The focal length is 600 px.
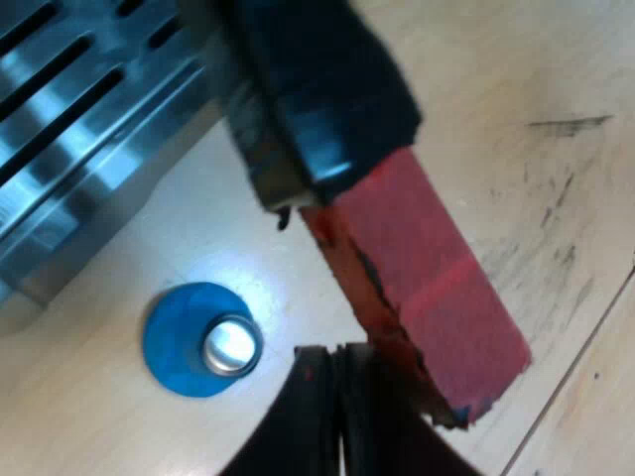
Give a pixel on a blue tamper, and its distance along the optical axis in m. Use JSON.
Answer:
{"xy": [203, 342], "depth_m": 0.206}

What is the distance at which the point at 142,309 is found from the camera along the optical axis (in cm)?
26.4

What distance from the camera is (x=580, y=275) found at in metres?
0.365

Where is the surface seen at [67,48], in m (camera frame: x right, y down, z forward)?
(-0.089, -0.071, 0.209)

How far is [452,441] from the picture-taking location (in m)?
0.319

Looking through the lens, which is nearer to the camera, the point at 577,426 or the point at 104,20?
the point at 104,20

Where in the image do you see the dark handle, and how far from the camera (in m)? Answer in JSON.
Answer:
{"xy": [317, 88], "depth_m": 0.084}

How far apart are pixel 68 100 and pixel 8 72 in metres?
0.020

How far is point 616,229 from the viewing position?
381 millimetres

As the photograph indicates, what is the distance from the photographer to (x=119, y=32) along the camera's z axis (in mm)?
217

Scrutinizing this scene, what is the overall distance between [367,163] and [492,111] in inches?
11.46

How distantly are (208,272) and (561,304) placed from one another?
21.0 centimetres

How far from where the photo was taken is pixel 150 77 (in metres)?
0.220

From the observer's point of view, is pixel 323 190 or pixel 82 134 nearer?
pixel 323 190

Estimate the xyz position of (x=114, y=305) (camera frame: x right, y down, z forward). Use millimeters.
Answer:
(-90, 23, 260)

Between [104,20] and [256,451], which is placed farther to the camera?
[104,20]

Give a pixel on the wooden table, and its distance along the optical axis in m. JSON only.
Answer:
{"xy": [556, 88], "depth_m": 0.375}

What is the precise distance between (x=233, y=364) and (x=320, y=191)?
13.6cm

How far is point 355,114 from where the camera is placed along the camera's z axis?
0.281 feet

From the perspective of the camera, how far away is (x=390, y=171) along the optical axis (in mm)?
89
